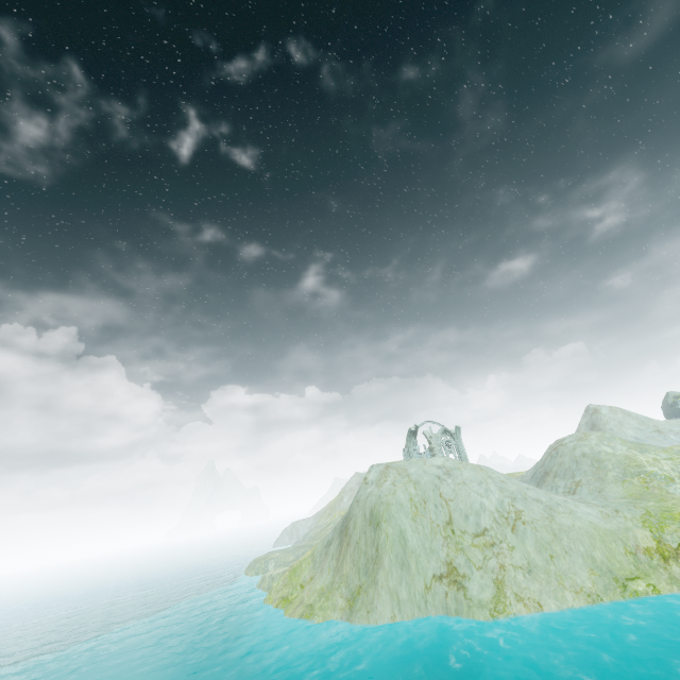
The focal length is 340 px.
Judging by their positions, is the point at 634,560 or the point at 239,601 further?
the point at 239,601

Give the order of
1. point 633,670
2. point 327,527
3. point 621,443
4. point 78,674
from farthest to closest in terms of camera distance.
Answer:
point 327,527 > point 78,674 > point 621,443 > point 633,670

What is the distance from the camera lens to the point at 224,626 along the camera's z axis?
3353 cm

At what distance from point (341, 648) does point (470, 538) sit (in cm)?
976

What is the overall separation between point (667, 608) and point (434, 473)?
1270 cm

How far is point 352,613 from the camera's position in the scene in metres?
21.0

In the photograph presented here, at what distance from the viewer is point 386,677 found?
680 inches

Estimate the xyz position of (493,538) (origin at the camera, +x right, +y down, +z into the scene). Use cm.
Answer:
(931, 1202, 2062)

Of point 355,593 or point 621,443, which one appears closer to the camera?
point 355,593

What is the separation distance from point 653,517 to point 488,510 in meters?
8.60

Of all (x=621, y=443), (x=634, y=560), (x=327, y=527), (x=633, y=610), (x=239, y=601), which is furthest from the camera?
(x=327, y=527)

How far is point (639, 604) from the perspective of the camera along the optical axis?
16.0m

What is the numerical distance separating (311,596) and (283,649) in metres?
4.00

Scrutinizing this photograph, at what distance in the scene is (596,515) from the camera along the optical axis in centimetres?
2006

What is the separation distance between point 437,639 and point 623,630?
867 cm

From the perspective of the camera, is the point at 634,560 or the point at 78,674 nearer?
the point at 634,560

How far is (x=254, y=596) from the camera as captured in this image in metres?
35.4

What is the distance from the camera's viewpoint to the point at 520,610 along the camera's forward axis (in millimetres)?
17141

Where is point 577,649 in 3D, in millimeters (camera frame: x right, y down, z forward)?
(10346, 13493, 14812)

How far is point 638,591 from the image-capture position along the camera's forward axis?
16500 millimetres

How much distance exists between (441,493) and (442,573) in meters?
4.77

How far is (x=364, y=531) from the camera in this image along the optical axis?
23891 mm

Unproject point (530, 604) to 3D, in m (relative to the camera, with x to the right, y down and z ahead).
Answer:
(9.69, 13.42, 17.28)
